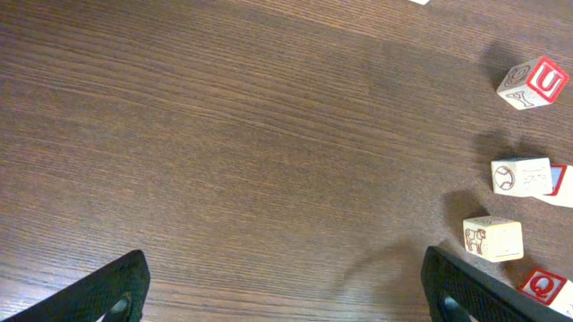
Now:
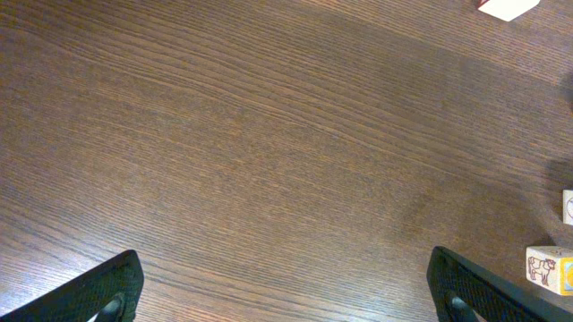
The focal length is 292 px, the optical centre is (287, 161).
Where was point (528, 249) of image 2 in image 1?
[464, 221]
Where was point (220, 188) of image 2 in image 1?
[154, 194]
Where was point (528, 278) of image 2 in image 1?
[467, 250]
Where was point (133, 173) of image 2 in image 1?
[61, 188]
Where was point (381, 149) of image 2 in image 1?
[314, 139]
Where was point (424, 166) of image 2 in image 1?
[358, 152]
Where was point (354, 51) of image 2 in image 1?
[277, 44]
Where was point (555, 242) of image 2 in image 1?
[488, 212]
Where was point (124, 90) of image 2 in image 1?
[42, 104]
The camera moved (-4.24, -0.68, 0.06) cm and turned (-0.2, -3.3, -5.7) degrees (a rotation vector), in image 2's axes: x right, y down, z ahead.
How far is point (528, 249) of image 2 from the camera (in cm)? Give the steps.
Match in image 1: (464, 221)
Lens distortion: small
Without the rotation = (464, 221) rotated by (0.2, 3.3, 5.7) degrees = (481, 241)
Disparity in x = 481 - 528 = -47 px
Pixels from centre = 481 - 287 = 194 px
Depth = (focal length × move right - pixels from centre × move ahead) / disparity = (292 × (-4.24) - 194 × 0.06) / (-47) = (-1238.08 - 11.64) / (-47) = -1249.72 / (-47) = 26.6 cm
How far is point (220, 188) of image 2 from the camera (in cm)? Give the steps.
Match in image 1: (154, 194)
Lens distortion: small
Without the rotation = (154, 194) rotated by (0.2, 3.3, 5.7) degrees = (171, 180)
Disparity in x = 171 - 220 = -49 px
Pixels from centre = 171 - 287 = -116 px
Depth = (focal length × move right - pixels from centre × move ahead) / disparity = (292 × (-4.24) - (-116) × 0.06) / (-49) = (-1238.08 - (-6.96)) / (-49) = -1231.12 / (-49) = 25.1 cm
